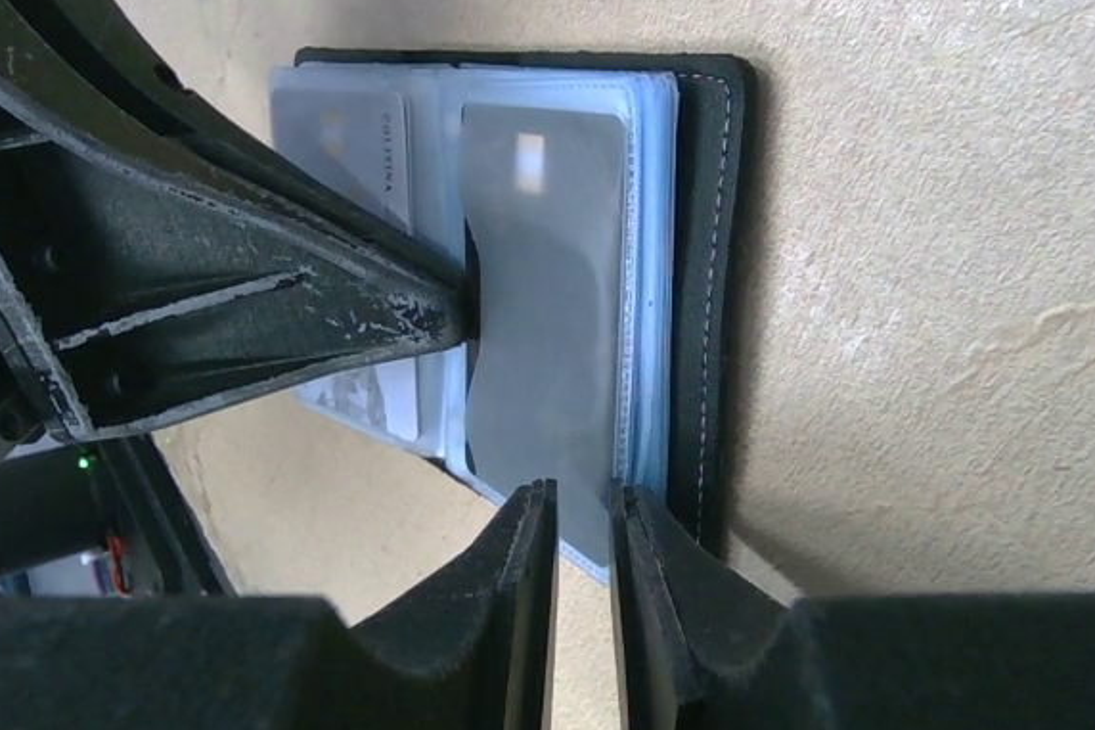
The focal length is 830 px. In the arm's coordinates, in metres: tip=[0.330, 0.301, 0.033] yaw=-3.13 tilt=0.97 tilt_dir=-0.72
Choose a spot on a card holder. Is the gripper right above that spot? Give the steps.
Card holder: at (713, 75)
Going straight down, the gripper lands at: (666, 488)
Offset right in the image ≈ 0.016 m
Offset up in the image ≈ 0.076 m
Image right, in the arm's axes = (cos(yaw), sin(yaw)) = (cos(-3.13), sin(-3.13)) = (-1.000, -0.012)
Image up, in the arm's axes = (-sin(yaw), cos(yaw)) = (0.012, -1.000)
Move = offset right × image right + offset up × image up = 0.016 × (-1.000, -0.012) + 0.076 × (0.012, -1.000) = (-0.015, -0.076) m
New position = tip + move = (0.330, 0.301) + (-0.015, -0.076) = (0.315, 0.225) m
Length of the move = √((-0.015)² + (-0.076)²) = 0.077 m
Lined up (within 0.02 m)? 0.077 ≥ 0.02, so no
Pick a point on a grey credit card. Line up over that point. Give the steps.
Grey credit card: at (542, 158)
Going straight down, the gripper lands at: (666, 488)
Offset right in the image ≈ -0.019 m
Offset up in the image ≈ 0.063 m
Image right, in the arm's axes = (cos(yaw), sin(yaw)) = (cos(-3.13), sin(-3.13)) = (-1.000, -0.012)
Image up, in the arm's axes = (-sin(yaw), cos(yaw)) = (0.012, -1.000)
Move = offset right × image right + offset up × image up = -0.019 × (-1.000, -0.012) + 0.063 × (0.012, -1.000) = (0.020, -0.063) m
New position = tip + move = (0.330, 0.301) + (0.020, -0.063) = (0.350, 0.238) m
Length of the move = √(0.020² + (-0.063)²) = 0.066 m
Lined up before the move (within 0.02 m)? 0.066 ≥ 0.02, so no
